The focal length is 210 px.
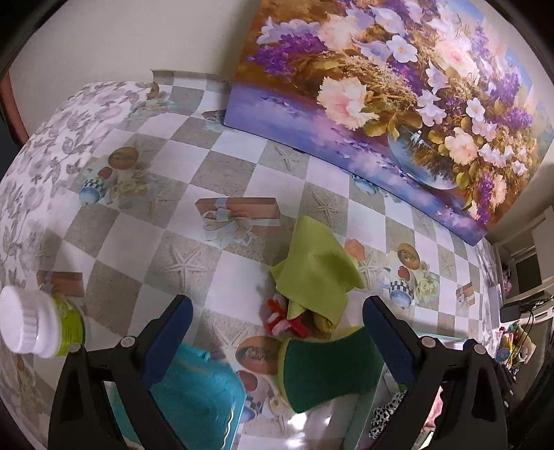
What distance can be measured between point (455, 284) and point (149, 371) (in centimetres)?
45.0

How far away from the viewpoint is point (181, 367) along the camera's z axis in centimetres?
9.3

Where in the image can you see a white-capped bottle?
[34,329]

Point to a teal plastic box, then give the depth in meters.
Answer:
(197, 394), 0.087 meters

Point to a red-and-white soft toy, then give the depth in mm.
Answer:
(282, 319), 183 mm

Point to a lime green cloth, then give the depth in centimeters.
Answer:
(316,273), 17.9 centimeters

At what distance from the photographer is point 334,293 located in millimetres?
186

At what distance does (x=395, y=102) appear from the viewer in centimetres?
21.1

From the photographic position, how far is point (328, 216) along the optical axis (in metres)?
0.263

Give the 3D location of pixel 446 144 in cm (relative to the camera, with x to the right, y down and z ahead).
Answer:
(26.3, -14.5, 22.6)

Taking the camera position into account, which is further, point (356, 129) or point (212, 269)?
point (356, 129)

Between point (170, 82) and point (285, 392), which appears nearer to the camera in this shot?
point (285, 392)

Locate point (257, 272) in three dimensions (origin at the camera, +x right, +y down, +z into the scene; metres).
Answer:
(-0.019, 0.035, 0.214)

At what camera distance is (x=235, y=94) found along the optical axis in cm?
24.3

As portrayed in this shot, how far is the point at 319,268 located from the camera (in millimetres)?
182

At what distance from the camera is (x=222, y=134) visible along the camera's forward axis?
0.277 metres

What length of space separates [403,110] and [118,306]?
0.417 m

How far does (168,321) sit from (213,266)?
4.94 inches

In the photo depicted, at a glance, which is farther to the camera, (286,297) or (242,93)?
(242,93)

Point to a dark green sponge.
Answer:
(328, 366)

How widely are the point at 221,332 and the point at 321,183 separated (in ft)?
0.736

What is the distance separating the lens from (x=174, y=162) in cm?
24.0
